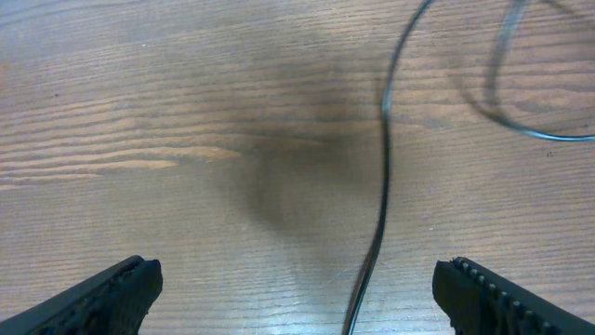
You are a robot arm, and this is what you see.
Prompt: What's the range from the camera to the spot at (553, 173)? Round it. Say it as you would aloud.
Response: Nine inches

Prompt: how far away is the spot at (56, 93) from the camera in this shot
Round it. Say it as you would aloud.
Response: Twelve inches

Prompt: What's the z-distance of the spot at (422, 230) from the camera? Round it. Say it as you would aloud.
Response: Nine inches

